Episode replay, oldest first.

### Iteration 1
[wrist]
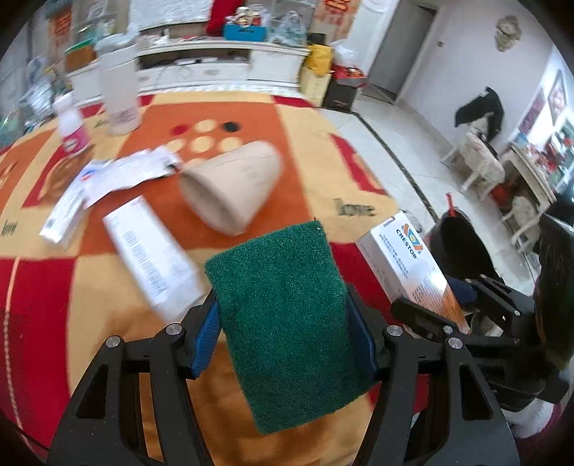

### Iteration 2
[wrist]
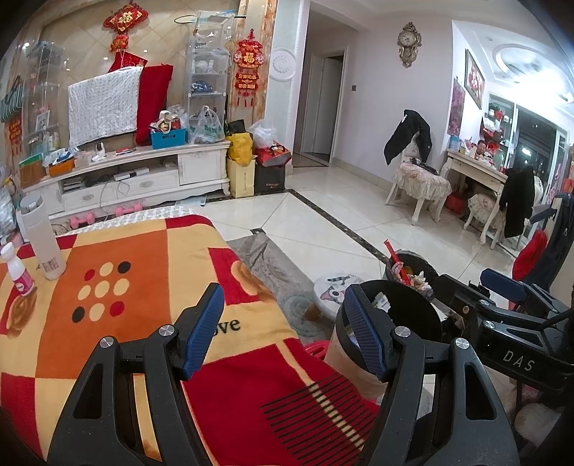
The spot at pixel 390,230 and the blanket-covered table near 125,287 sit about 180.1 centimeters from each other.
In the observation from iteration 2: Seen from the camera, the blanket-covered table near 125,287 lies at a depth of 29.3 centimeters.
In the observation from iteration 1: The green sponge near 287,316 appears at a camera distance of 9.8 centimeters.
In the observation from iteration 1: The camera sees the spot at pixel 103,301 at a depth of 14.2 centimeters.
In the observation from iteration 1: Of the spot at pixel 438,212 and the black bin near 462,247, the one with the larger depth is the spot at pixel 438,212.
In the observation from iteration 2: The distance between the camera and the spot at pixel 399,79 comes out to 198.7 centimeters.
